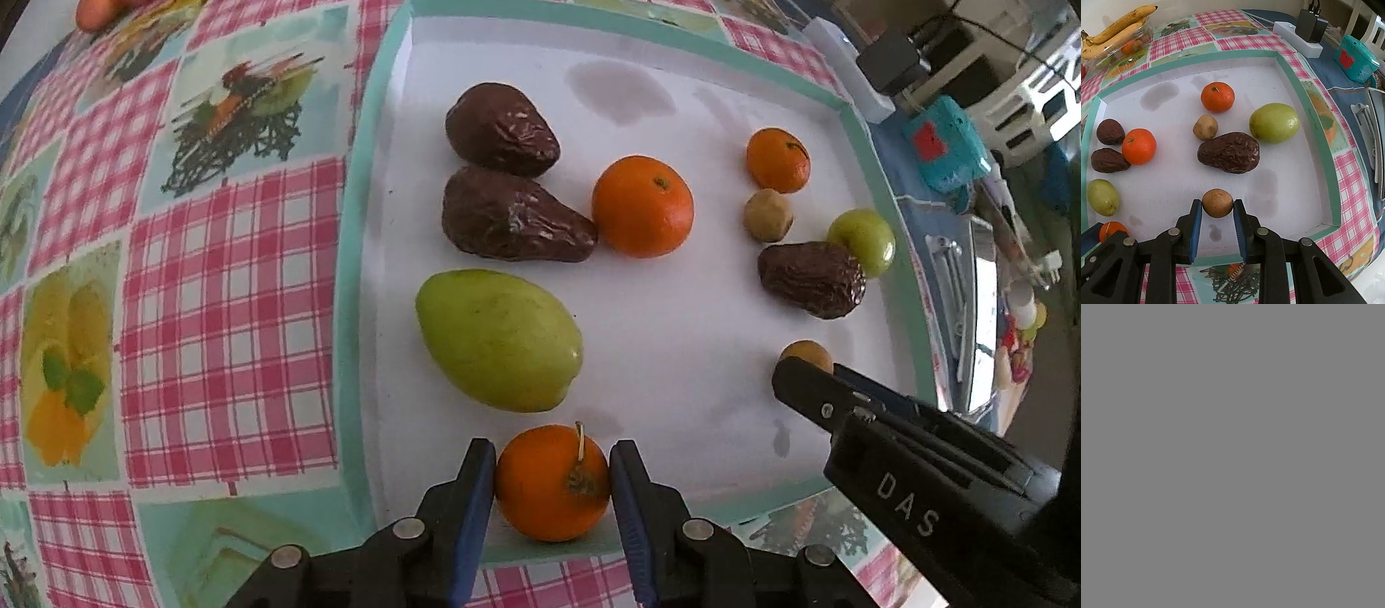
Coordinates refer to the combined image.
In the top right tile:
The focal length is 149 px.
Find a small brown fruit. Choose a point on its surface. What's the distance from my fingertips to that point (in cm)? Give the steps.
Where the fingertips would meet: at (1217, 206), depth ≈ 12.9 cm
Small brown fruit: at (1217, 203), depth ≈ 11.8 cm
Forward = object depth - fingertip depth = 11.8 - 12.9 = -1.1 cm
Right of the fingertips ≈ 0.0 cm
Down from the fingertips ≈ -0.6 cm
Distance = √(forward² + right² + down²) = √((-1.1)² + 0.0² + (-0.6)²) = 1.3 cm
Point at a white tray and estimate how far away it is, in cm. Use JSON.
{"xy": [1289, 183], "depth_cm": 13.8}
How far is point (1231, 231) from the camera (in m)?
0.133
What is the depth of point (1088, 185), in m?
0.125
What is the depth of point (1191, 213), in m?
0.101
